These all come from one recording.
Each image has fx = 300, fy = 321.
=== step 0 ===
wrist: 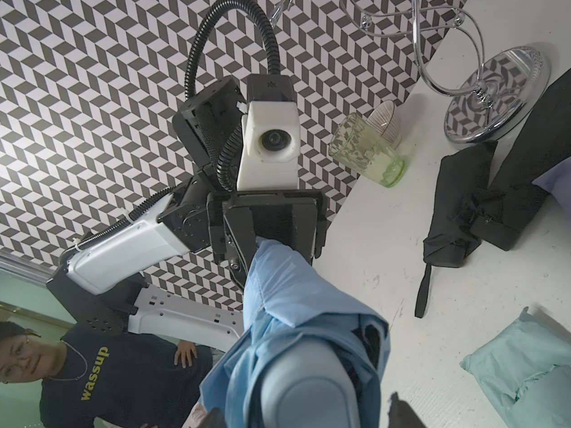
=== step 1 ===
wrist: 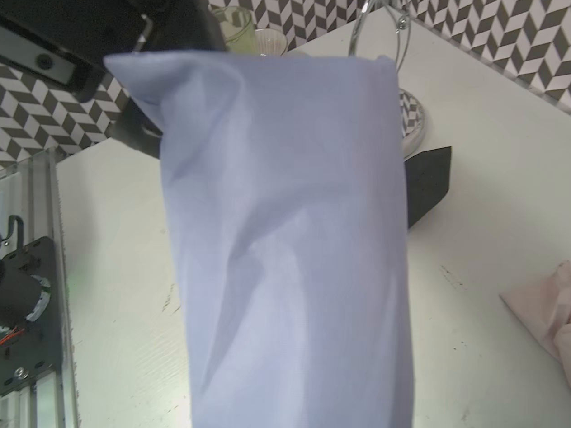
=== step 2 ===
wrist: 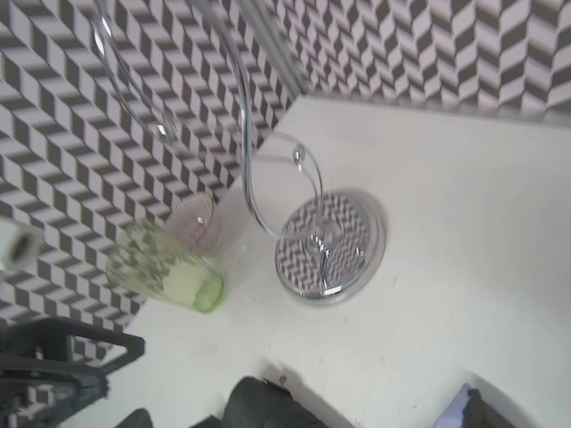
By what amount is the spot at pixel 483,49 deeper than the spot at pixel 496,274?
6.8 centimetres.

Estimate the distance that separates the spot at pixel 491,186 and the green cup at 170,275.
38.7 centimetres.

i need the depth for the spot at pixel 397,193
38.4 centimetres.

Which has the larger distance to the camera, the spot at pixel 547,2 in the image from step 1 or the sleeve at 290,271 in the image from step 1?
The spot at pixel 547,2 in the image from step 1.

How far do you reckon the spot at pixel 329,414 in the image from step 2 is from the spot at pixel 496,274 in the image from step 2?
20.0 centimetres.

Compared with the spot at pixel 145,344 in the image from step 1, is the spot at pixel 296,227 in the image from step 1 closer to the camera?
Yep.

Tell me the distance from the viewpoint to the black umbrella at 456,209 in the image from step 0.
39.4 centimetres.

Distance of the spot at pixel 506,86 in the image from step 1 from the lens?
51.2 centimetres.

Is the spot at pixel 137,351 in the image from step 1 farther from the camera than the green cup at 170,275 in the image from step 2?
Nope.

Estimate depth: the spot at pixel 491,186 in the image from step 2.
33.1 centimetres.

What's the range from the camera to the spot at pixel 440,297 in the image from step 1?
32.1 centimetres.

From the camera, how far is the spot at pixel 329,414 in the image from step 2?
27.9 centimetres.

